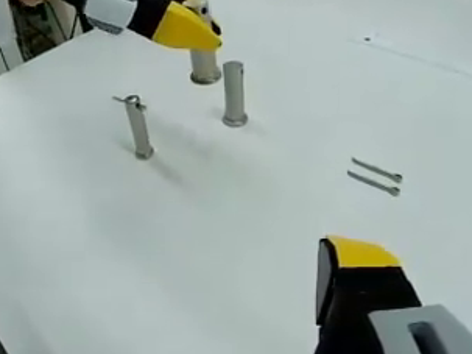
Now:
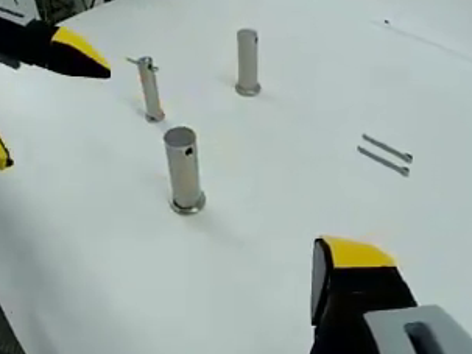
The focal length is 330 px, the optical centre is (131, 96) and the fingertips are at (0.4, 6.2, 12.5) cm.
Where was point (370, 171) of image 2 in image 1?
[360, 194]
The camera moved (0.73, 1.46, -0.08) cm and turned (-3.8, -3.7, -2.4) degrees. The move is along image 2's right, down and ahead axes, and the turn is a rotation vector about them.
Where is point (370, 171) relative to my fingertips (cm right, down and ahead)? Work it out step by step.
Match in image 1: (360, 194)
Lens distortion: too large to triangulate
Depth ≈ 20.6 cm
Right of the camera ≈ 18.8 cm
Down from the camera ≈ 5.9 cm
Offset = (right, down, depth) - fingertips = (18.8, 5.9, 20.6) - (0.4, 6.2, 12.5) = (18.4, -0.3, 8.1) cm
Between the fingers? no
